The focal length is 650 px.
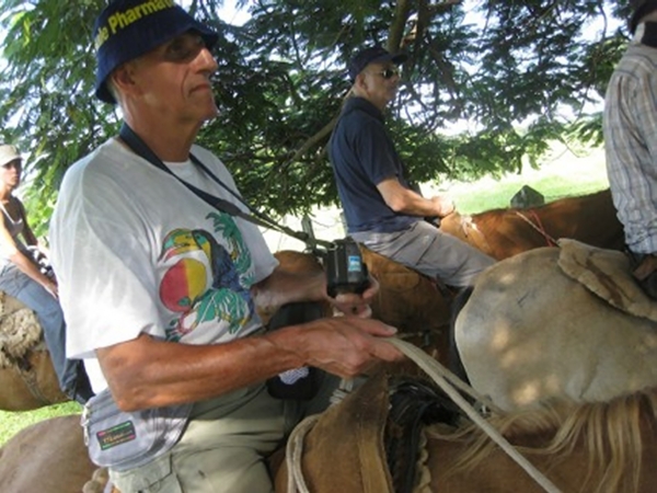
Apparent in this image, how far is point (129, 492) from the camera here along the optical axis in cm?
182

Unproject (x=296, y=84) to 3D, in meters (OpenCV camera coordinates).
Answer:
(-0.37, -1.87, 7.50)

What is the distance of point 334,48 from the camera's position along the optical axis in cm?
707

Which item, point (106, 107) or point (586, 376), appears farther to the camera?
point (106, 107)

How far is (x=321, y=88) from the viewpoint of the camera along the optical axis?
7.78m

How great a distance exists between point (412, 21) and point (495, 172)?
241 cm

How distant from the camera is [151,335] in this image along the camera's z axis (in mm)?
1666

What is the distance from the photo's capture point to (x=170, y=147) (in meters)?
2.10

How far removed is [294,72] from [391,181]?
11.3 ft

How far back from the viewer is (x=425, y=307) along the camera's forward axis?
5.02 meters

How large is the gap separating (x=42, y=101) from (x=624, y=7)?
5.62 metres

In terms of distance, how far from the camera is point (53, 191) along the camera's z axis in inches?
216

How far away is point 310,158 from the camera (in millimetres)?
8172

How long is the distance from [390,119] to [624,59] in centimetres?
462

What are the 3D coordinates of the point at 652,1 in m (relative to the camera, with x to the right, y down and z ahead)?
(1.51, -1.14, 3.03)

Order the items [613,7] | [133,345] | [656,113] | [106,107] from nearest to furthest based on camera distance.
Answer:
[133,345] → [656,113] → [106,107] → [613,7]

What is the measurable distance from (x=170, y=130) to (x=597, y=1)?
244 inches

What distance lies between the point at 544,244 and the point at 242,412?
3690 mm

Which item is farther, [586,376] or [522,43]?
[522,43]

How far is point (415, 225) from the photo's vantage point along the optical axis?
16.3 ft

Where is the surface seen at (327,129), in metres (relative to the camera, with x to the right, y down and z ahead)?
(-0.01, -1.34, 7.48)

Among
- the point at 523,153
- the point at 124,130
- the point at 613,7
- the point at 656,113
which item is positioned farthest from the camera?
the point at 523,153

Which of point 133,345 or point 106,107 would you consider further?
point 106,107
